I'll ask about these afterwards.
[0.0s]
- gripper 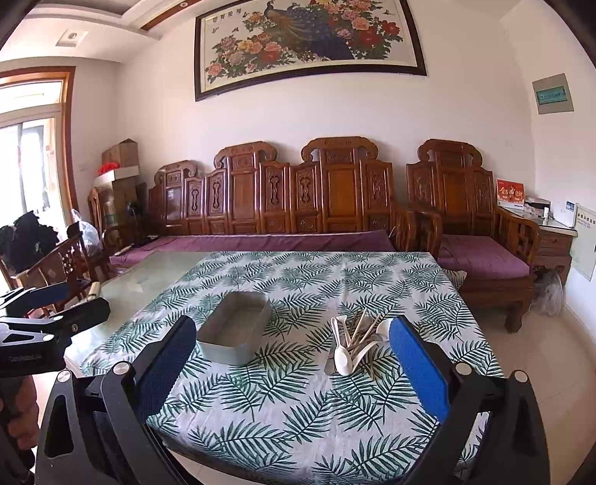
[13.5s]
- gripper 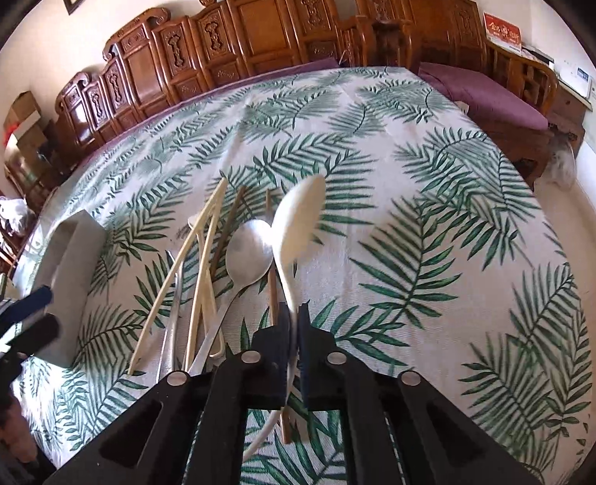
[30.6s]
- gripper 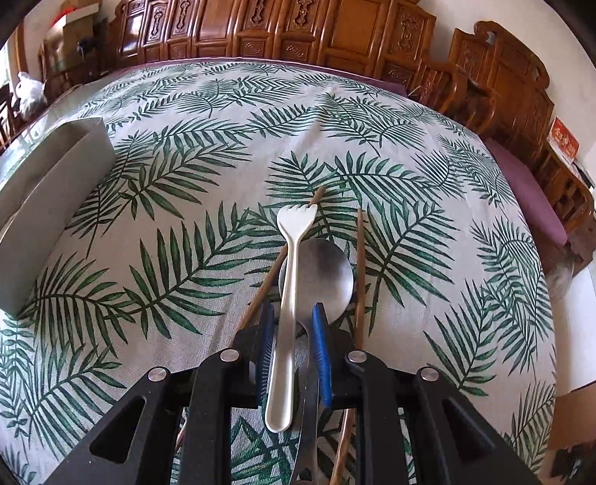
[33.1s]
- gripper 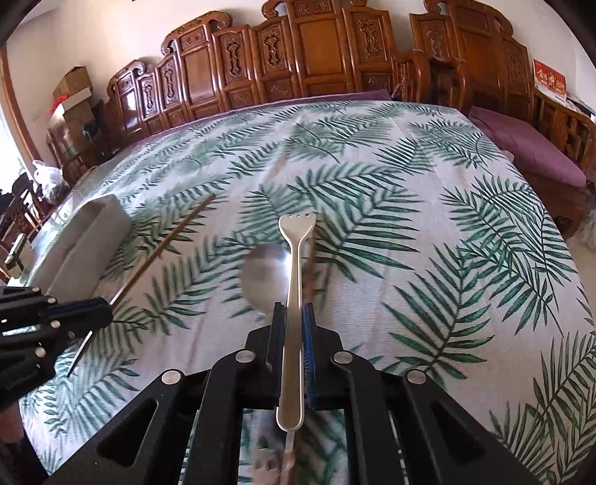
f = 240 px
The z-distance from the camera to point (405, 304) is 0.5 feet.
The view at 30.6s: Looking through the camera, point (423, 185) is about 0.7 feet away.
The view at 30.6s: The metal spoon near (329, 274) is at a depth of 0.4 feet.
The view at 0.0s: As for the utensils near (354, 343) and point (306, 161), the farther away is point (306, 161).
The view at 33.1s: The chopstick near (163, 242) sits 0.8 feet from the camera.
